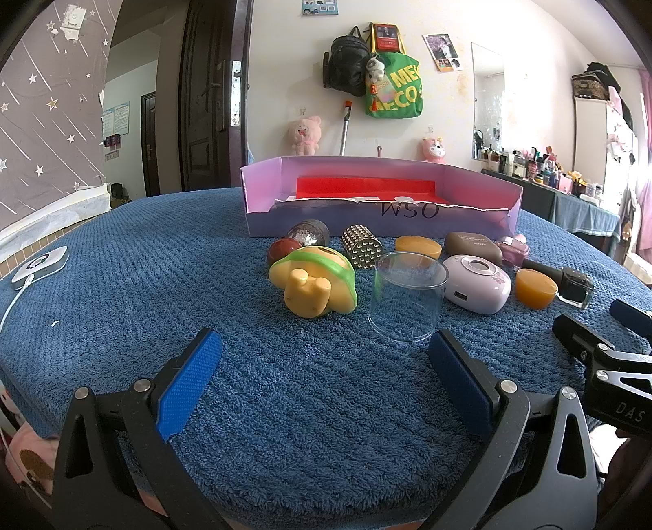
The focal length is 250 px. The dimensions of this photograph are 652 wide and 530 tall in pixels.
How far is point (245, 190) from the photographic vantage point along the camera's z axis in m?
0.225

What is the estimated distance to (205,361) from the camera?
0.089 m

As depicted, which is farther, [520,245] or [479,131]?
[479,131]

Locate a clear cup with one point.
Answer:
(408, 302)

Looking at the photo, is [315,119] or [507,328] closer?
[507,328]

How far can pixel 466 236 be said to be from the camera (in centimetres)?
19.9

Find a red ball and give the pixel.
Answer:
[283,250]

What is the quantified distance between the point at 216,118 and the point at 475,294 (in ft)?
2.998

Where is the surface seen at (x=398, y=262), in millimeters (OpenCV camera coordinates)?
(38, 1, 124)

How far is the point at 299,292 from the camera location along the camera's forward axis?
4.54 inches

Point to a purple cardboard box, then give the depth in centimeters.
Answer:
(353, 215), 22.3 centimeters

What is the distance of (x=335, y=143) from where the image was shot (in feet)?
4.246

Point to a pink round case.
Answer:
(477,283)

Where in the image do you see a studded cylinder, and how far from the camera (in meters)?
(362, 247), 0.179 meters

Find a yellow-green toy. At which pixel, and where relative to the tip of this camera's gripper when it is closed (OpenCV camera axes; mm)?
[314,283], offset (-4, -24, -16)

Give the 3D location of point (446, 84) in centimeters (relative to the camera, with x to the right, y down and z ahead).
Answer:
(75.6, -108.7, 113.5)

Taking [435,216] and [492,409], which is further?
[435,216]

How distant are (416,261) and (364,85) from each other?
4.290 feet

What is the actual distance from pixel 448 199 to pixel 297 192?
0.266 meters

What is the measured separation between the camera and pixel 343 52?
0.888m

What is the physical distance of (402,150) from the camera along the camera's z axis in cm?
132.2

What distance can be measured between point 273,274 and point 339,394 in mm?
69

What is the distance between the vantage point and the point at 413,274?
115mm
